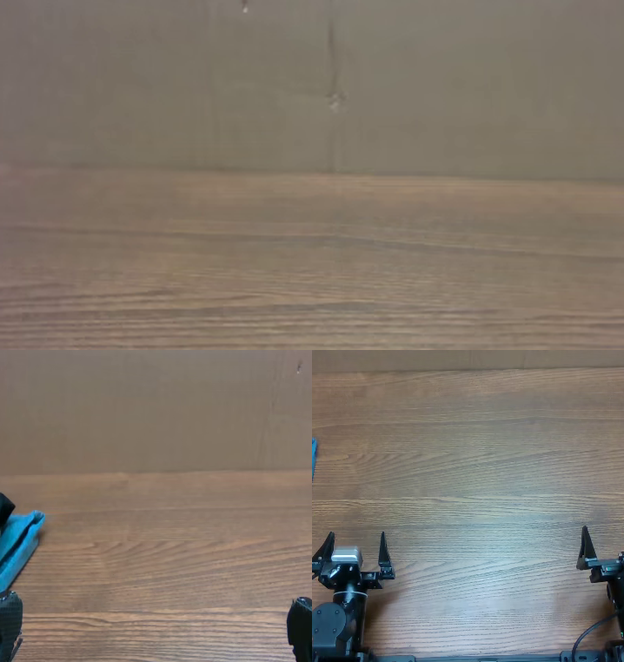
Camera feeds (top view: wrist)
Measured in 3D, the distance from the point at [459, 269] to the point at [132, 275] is 29 cm.
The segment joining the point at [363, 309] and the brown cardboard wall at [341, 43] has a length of 32 cm.
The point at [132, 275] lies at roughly 46 cm from the camera.
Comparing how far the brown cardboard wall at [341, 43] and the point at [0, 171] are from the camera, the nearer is the brown cardboard wall at [341, 43].
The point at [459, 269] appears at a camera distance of 44 cm.
